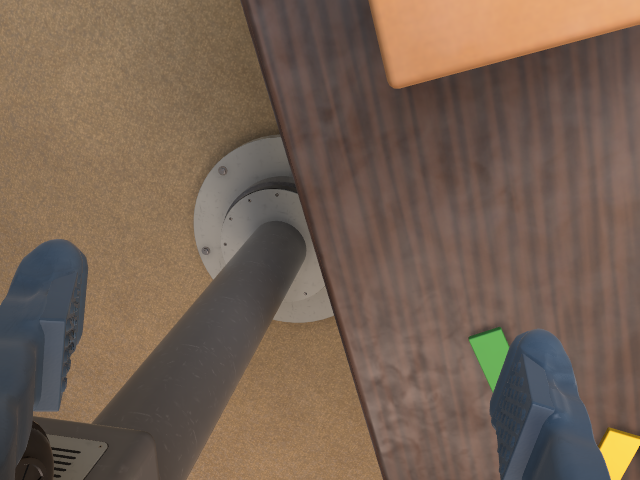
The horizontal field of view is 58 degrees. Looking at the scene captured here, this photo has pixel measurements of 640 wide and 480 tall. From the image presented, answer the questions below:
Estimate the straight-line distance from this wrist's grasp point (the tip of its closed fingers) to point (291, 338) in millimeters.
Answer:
1591

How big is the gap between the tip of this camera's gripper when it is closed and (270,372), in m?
1.68

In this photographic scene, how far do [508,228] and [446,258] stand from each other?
85 millimetres

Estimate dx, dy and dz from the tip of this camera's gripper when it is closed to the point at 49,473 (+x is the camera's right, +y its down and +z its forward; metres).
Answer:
(-0.196, 0.147, 0.254)

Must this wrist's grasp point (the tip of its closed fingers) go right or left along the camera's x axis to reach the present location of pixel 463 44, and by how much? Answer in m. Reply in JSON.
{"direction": "right", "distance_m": 0.112}

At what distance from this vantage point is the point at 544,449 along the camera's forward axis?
0.14 metres

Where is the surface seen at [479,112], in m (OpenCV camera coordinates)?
(0.185, -0.148, 0.667)

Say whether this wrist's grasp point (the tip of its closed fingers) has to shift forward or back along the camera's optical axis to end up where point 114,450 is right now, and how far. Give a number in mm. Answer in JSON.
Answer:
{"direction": "forward", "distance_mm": 387}

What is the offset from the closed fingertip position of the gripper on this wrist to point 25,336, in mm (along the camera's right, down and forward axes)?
(-58, -7, -50)

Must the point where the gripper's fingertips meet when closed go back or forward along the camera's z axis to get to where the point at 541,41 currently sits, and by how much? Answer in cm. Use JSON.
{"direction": "forward", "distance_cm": 23.9}

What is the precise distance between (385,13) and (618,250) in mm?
450

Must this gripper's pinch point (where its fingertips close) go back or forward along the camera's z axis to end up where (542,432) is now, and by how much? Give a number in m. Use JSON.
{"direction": "back", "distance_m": 0.035}

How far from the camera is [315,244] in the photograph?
30.16 inches

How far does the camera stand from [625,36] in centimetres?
61.3

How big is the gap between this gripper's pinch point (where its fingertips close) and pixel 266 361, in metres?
1.66

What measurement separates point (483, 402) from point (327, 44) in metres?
0.52

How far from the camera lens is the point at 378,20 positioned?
0.43 metres

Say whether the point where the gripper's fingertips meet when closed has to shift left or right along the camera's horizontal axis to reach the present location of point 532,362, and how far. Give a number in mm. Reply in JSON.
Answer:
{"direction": "right", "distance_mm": 65}

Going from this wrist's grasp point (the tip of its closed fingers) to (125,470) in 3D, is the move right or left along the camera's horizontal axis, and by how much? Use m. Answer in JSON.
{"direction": "left", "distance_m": 0.177}

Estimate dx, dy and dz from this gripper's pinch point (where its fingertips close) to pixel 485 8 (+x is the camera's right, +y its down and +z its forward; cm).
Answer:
(12.5, -19.4, 23.7)
